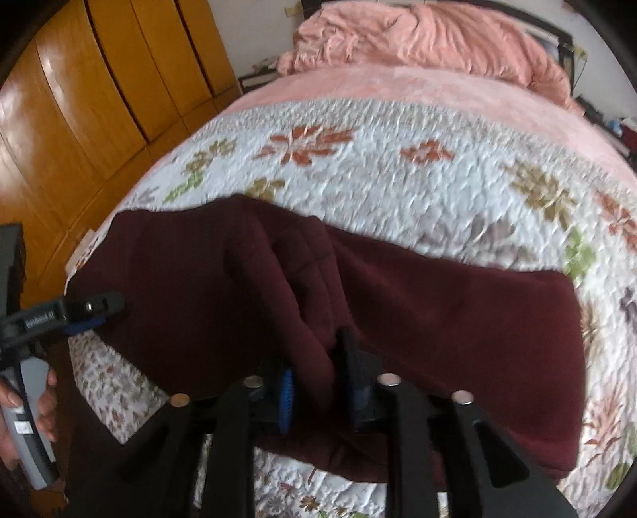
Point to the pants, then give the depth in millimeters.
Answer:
(457, 318), 145 millimeters

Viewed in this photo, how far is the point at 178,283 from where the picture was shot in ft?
0.73

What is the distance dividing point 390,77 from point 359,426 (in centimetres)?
91.9

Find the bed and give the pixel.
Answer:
(418, 36)

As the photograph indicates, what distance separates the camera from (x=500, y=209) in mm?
217

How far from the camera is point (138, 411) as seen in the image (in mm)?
155

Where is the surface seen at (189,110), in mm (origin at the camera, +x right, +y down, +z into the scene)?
(-1022, -1280, 1430)

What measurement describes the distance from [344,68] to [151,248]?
3.517 feet

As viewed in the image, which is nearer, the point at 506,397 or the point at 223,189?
the point at 506,397

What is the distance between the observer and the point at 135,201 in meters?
0.42

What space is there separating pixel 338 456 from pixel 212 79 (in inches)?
95.27

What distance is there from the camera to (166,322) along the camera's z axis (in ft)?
0.66

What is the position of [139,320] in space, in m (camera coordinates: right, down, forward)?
(-0.189, 0.052, 0.205)

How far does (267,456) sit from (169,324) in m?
0.15

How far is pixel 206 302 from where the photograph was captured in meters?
0.20

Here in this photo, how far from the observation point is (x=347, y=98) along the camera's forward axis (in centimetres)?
48.7

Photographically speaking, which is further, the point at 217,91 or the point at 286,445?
the point at 217,91

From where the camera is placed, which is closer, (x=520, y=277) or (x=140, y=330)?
(x=520, y=277)

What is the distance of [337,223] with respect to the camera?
246mm
